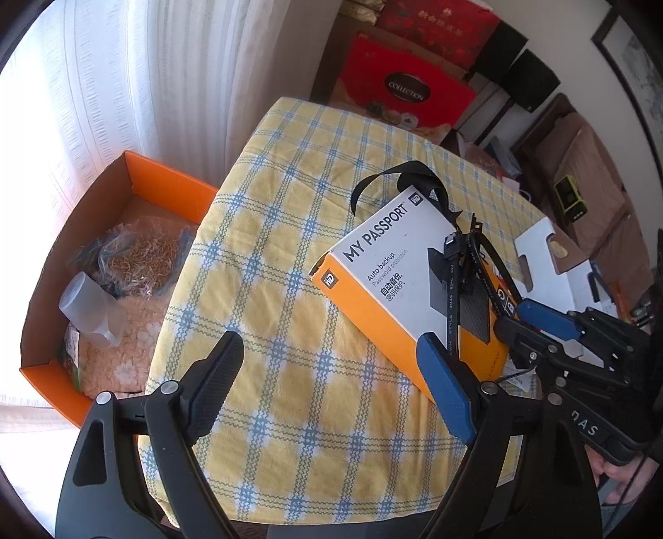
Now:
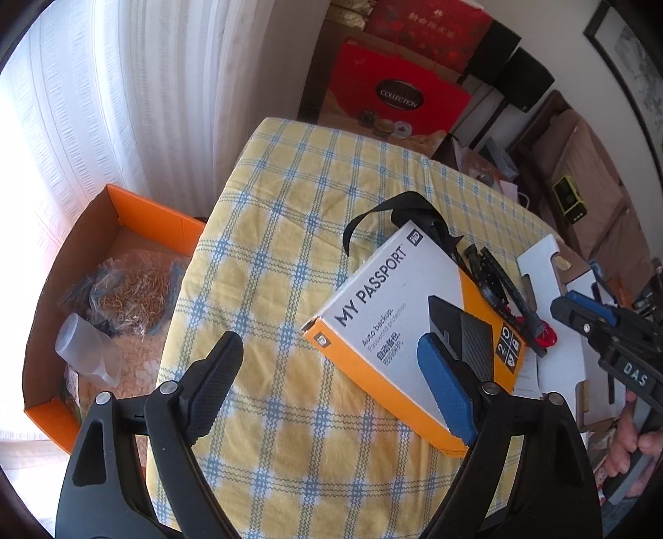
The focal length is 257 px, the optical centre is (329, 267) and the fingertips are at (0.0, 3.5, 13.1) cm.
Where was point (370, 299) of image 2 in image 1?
[375, 242]
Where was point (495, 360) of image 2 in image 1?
[491, 317]
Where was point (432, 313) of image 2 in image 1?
[431, 263]
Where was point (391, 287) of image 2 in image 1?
[394, 235]
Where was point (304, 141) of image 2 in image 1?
[316, 118]
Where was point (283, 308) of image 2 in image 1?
[292, 256]
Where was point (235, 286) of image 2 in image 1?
[249, 233]
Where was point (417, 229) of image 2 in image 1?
[418, 193]
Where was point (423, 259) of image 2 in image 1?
[423, 217]
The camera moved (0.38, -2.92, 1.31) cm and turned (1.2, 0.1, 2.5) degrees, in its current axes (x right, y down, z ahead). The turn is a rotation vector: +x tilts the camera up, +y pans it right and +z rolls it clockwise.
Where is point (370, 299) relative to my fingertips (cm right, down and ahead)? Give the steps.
Match in image 1: (375, 242)
Lens distortion: small
With the camera's turn undone = (375, 242) rotated by (-1.2, -0.1, -2.5) degrees = (373, 245)
Parallax in y = 245 - 299 = -54 px
Pixels from centre = 245 - 267 = -22 px
Depth = (focal length * move down - pixels from centre * move ahead) / parallax = (257 * (-2.92) - (-22) * 1.31) / (-54) = (-750.44 - (-28.82)) / (-54) = -721.62 / (-54) = 13.4 cm
Right of the camera = (x - centre x) * depth / focal length = (370 - 329) * 13.4 / 257 = 2.1 cm
Down from the camera = (y - centre y) * depth / focal length = (299 - 267) * 13.4 / 257 = 1.7 cm
From the fingertips = (right, down, depth) - fingertips = (2.1, 1.7, 13.4) - (0.0, 3.5, 13.1) = (2.1, -1.8, 0.3) cm
Between the fingers? maybe
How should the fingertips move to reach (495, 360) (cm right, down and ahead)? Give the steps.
Match in image 1: (491, 317)
Lens distortion: too large to triangulate
Estimated depth ≈ 13.6 cm
Right of the camera ≈ 11.1 cm
Down from the camera ≈ 6.2 cm
From the fingertips = (right, down, depth) - fingertips = (11.1, 6.2, 13.6) - (0.0, 3.5, 13.1) = (11.1, 2.7, 0.5) cm
Between the fingers? no
